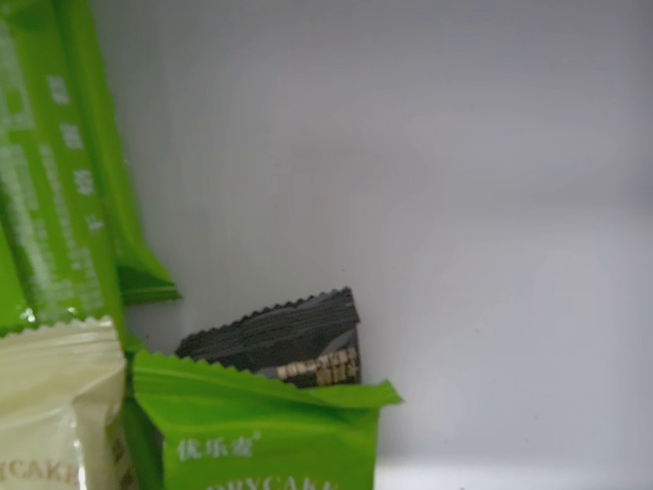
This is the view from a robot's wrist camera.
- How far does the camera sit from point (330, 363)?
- Approximately 9.9 cm.
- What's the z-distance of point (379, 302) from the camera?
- Looks like 11.1 cm.
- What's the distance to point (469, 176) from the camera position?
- Point (469, 176) sits about 11.0 cm away.
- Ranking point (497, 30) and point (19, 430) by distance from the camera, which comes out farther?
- point (497, 30)
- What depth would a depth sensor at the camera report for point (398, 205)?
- About 10.8 cm.
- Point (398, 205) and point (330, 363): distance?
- About 3.9 cm apart.
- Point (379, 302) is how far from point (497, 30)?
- Somewhere around 6.4 cm.
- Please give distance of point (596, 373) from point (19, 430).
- approx 13.6 cm
